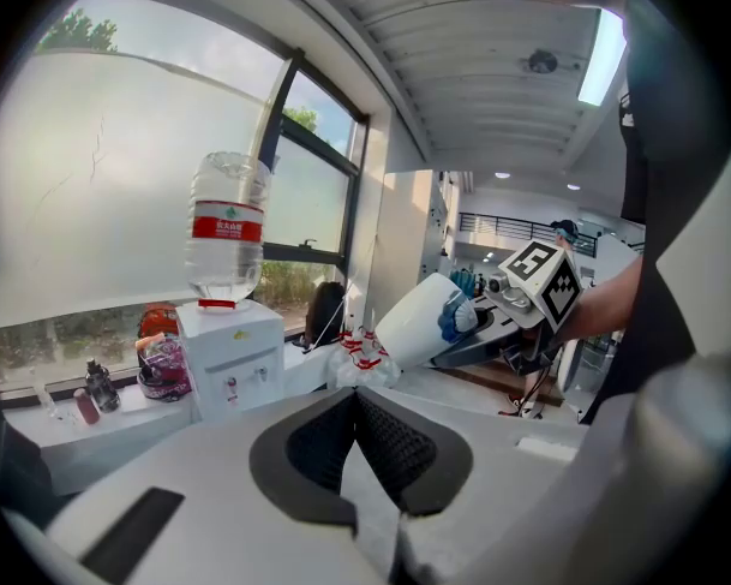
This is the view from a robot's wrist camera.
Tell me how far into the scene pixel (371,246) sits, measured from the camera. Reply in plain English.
Roughly 1590 millimetres from the viewpoint.
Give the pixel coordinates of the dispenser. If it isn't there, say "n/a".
(228,360)
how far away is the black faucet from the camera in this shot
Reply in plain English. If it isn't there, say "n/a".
n/a
